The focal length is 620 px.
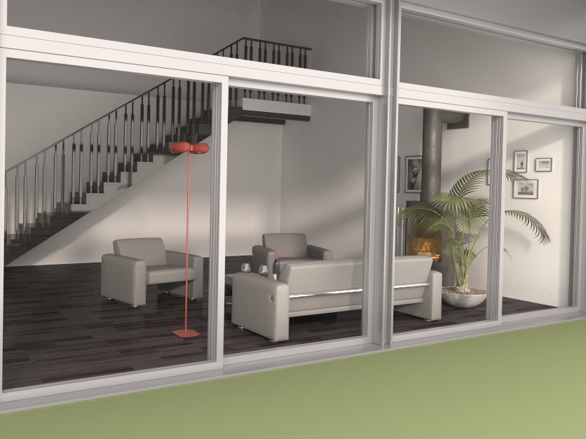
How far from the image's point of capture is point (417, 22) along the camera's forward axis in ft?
31.5

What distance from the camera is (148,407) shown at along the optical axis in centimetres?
390

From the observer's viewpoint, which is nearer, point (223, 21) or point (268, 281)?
point (268, 281)

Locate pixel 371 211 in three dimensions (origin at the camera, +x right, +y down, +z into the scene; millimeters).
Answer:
(692, -76, 5538)

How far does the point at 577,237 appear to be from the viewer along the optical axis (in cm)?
736

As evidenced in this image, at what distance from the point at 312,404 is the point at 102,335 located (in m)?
2.47

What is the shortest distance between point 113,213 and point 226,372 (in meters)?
7.00

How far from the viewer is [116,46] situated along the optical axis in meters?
4.10

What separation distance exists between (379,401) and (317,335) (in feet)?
5.99

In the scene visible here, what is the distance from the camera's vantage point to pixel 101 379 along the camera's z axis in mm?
4191

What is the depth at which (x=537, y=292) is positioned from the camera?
26.2ft

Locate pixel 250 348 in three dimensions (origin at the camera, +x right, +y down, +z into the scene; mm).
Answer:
(-368, 1112, 5394)

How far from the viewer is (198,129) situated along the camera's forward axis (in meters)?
10.7

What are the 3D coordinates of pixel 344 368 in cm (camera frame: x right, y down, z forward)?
(40, 116, 488)

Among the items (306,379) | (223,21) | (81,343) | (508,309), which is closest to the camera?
(306,379)

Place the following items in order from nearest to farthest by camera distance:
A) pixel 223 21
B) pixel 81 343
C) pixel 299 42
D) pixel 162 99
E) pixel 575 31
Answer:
pixel 81 343, pixel 575 31, pixel 162 99, pixel 299 42, pixel 223 21

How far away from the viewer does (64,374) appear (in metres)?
4.52

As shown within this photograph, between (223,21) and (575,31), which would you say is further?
(223,21)

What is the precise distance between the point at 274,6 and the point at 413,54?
4.49 metres

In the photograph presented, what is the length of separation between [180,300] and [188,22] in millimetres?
7204

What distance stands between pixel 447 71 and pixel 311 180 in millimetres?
3725

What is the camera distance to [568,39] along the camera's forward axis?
268 inches

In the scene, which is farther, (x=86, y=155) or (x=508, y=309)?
(x=86, y=155)
